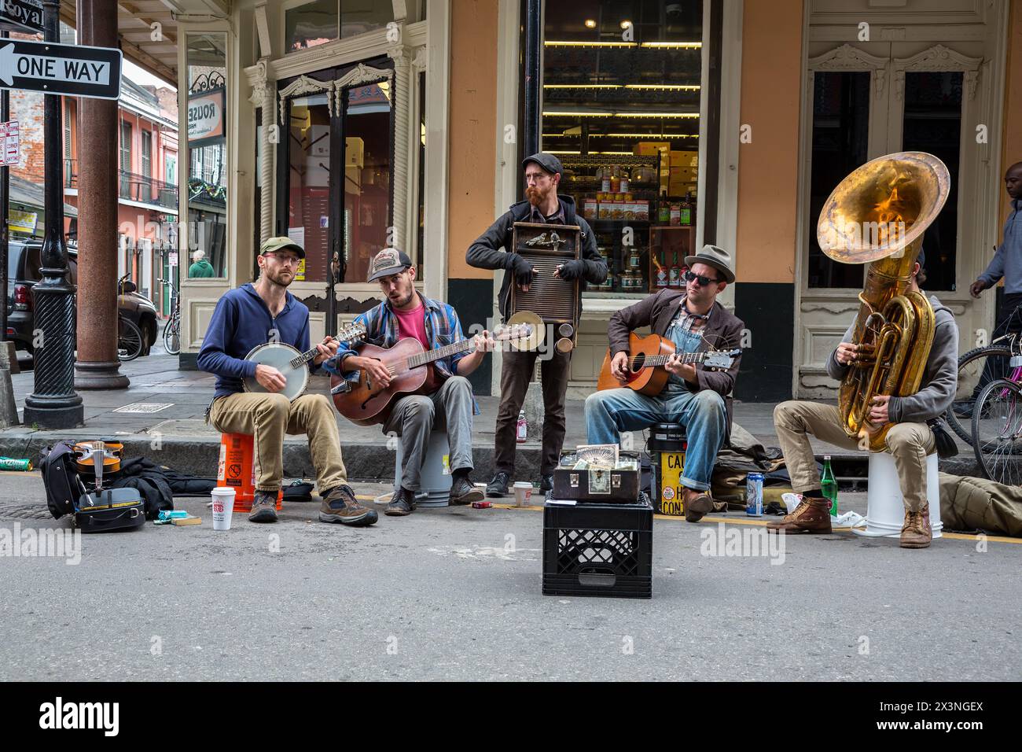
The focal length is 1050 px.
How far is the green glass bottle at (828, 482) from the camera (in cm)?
665.2
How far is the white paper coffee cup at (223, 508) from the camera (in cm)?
587.1
